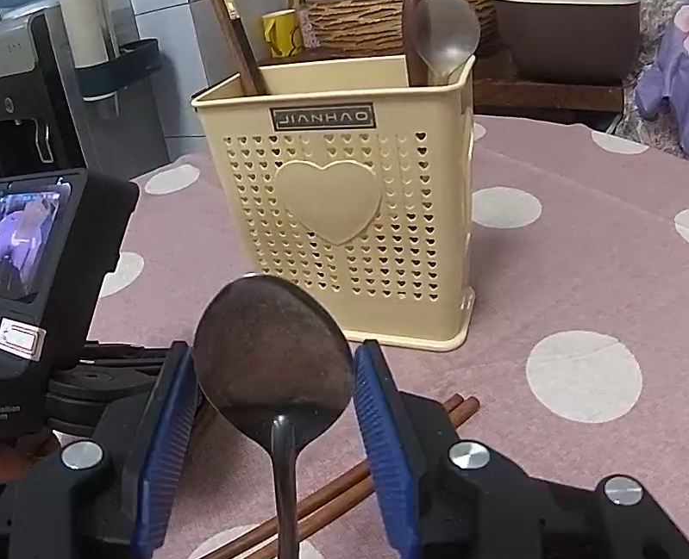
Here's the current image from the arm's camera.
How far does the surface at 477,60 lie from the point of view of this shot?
856 mm

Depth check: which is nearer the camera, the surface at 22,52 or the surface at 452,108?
the surface at 452,108

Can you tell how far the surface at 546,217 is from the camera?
407 mm

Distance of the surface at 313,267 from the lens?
304 mm

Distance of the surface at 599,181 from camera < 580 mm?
yes

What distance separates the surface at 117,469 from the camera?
76 mm

